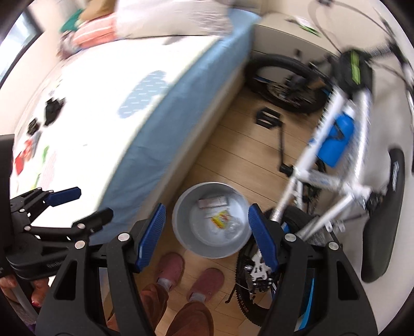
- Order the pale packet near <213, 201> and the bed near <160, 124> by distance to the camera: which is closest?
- When the pale packet near <213, 201> and the bed near <160, 124> are compared by distance to the camera, the closer is the bed.
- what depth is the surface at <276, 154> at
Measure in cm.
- Measured from the camera, the surface at <276, 154> is 75.0 cm away.
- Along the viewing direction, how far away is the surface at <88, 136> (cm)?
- The surface at <88, 136> appears at a camera distance of 30.9 cm.
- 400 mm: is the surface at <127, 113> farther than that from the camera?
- nope
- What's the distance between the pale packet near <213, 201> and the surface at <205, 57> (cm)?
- The estimated distance from the surface at <205, 57> to the pale packet near <213, 201> is 55.2 cm.
